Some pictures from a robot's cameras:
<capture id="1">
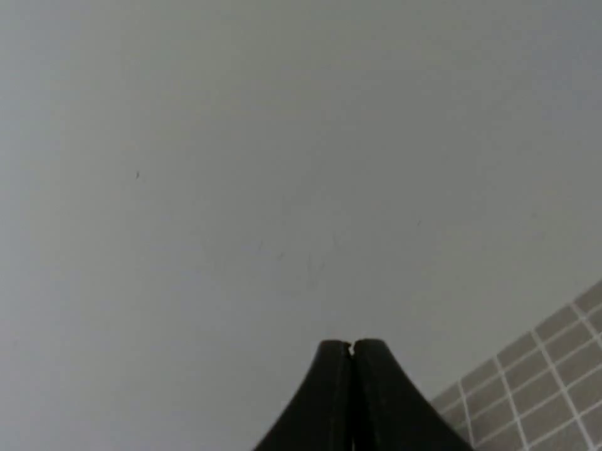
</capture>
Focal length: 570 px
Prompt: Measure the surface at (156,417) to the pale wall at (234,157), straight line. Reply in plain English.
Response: Roughly 11.9 in.

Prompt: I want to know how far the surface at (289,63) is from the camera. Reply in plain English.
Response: 17.7 in or so.

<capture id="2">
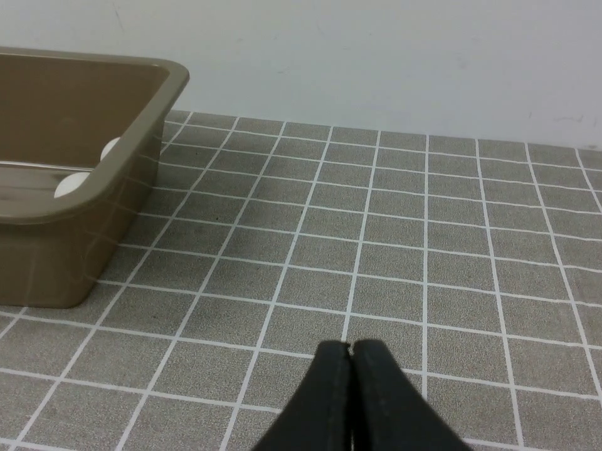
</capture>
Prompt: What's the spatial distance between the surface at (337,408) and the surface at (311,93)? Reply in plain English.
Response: My estimate is 20.7 in.

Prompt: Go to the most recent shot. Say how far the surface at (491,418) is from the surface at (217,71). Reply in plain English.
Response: About 17.1 in apart.

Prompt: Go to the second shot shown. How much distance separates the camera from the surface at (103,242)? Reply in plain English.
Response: 14.7 in or so.

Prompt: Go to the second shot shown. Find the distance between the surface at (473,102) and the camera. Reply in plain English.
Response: It's roughly 22.1 in from the lens.

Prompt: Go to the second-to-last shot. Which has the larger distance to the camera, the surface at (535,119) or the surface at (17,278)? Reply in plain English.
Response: Probably the surface at (17,278).

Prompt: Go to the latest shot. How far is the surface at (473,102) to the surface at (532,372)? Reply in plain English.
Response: Just about 12.5 in.

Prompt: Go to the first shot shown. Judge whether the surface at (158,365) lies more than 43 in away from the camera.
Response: No

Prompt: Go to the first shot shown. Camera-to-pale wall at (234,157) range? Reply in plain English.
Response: Close to 19.1 in.

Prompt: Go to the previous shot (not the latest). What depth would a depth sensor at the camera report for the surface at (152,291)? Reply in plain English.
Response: Looks like 21.3 in.

